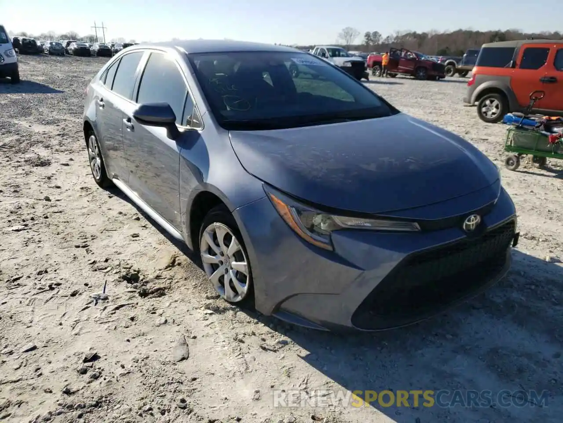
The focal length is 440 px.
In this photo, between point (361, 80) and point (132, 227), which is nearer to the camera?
point (132, 227)

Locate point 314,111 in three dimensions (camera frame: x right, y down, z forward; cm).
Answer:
(25, -74, 327)

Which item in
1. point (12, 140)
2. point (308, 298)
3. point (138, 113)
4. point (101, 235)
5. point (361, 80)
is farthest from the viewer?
point (361, 80)

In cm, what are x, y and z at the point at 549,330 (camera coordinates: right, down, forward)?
(168, 74, 275)

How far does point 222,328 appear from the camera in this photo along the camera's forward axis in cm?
278

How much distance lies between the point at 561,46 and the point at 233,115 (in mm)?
9429

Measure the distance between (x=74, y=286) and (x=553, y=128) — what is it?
617 centimetres

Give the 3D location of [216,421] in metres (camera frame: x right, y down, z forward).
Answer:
(-0.31, 1.01, 2.11)

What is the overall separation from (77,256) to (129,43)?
6980cm

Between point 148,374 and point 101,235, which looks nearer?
point 148,374

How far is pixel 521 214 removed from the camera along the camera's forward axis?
455cm

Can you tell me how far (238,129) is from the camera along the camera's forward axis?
2.85 meters

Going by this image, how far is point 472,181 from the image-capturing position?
101 inches

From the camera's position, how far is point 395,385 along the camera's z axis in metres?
2.34

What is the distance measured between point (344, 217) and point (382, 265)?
0.99 feet

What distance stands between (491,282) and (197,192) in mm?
1925

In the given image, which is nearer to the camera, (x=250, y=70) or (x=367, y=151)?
(x=367, y=151)

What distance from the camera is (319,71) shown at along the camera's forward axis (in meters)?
3.90

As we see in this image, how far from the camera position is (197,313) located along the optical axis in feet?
9.61

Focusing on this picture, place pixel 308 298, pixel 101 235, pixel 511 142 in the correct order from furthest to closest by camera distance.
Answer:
pixel 511 142, pixel 101 235, pixel 308 298

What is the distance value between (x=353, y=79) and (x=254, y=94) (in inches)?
48.2

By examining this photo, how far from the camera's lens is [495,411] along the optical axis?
217 cm

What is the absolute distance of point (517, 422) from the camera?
2100 mm
